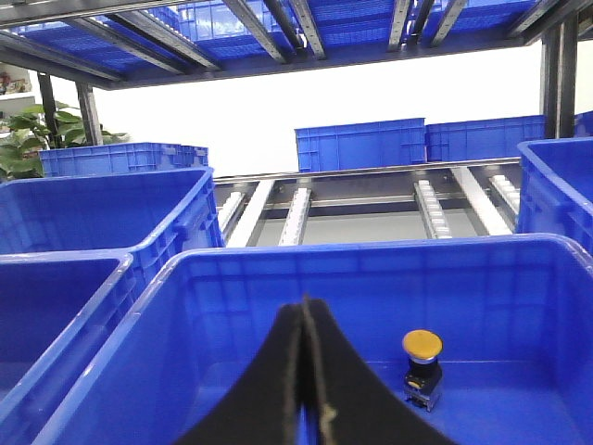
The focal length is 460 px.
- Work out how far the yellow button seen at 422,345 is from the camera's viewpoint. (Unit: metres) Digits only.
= 0.468
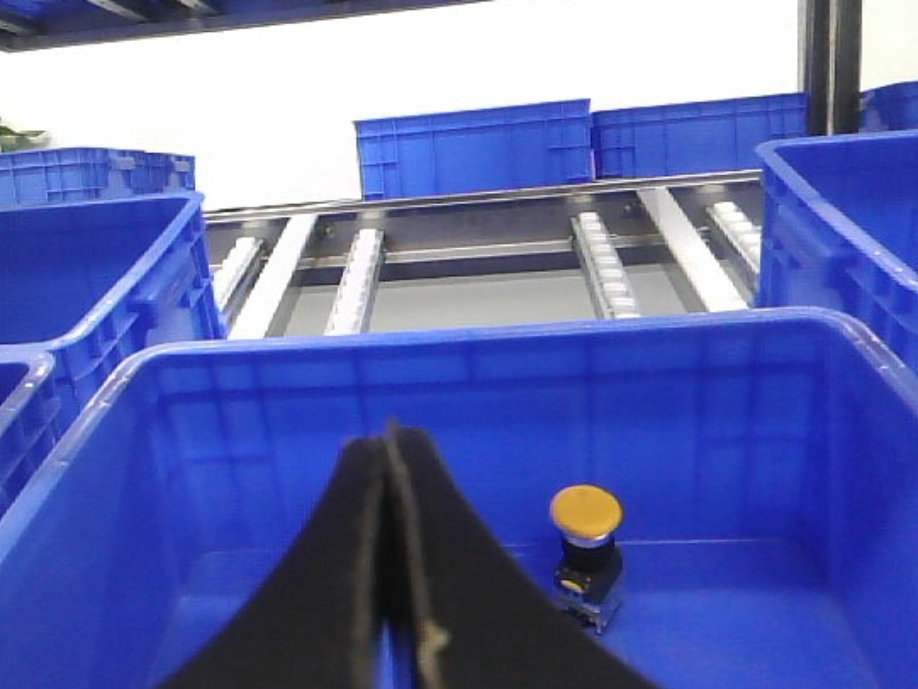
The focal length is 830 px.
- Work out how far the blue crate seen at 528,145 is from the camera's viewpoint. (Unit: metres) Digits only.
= 1.569
